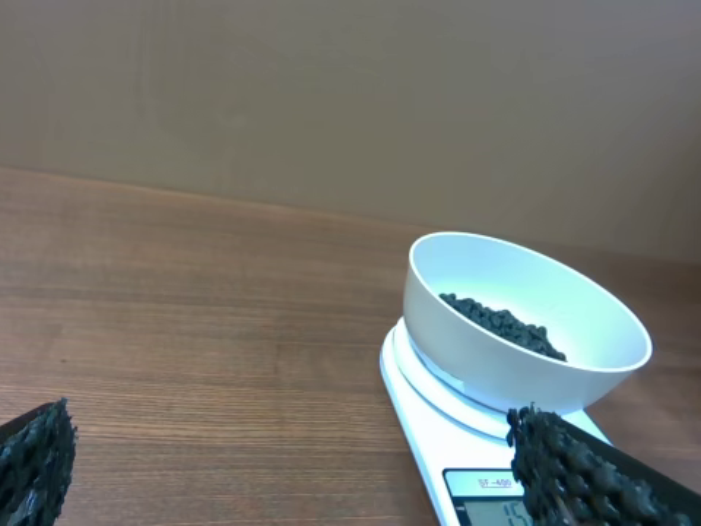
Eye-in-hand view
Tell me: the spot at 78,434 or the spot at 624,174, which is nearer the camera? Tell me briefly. The spot at 78,434, by the look of it.
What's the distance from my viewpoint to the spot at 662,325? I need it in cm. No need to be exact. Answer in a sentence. It's roughly 61 cm from the lens.
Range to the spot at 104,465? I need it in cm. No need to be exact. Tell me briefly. Looks like 25 cm.
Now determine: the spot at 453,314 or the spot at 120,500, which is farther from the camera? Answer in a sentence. I'd go with the spot at 453,314.
